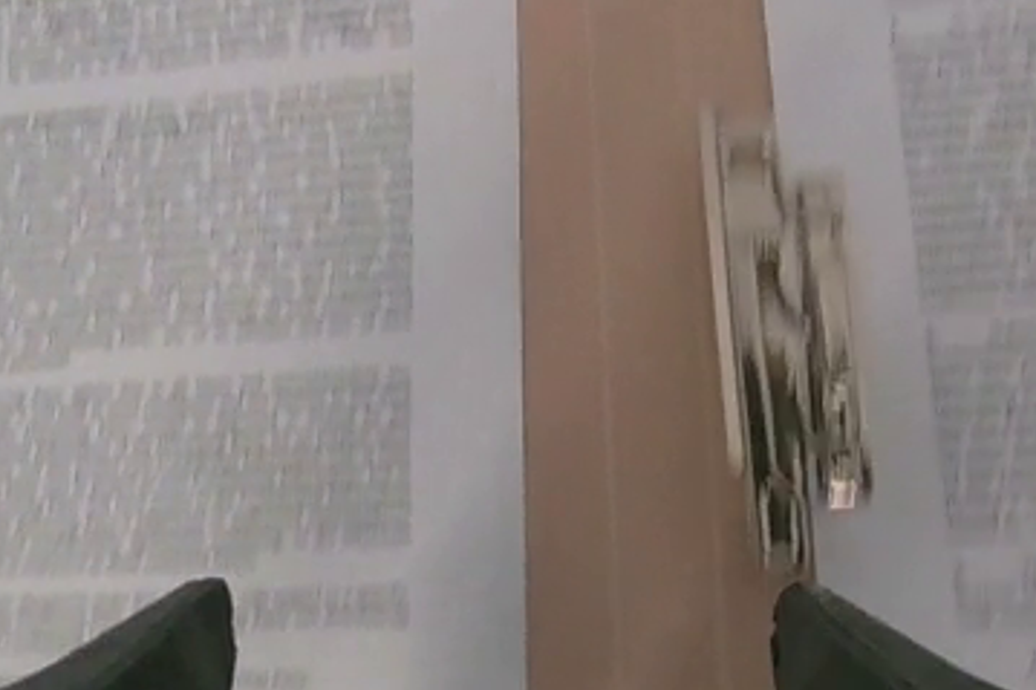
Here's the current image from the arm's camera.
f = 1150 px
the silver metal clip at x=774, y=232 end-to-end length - 3.8 in
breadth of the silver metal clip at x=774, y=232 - 1.1 in
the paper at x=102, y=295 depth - 10.3 in
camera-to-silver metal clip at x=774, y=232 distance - 9.6 in
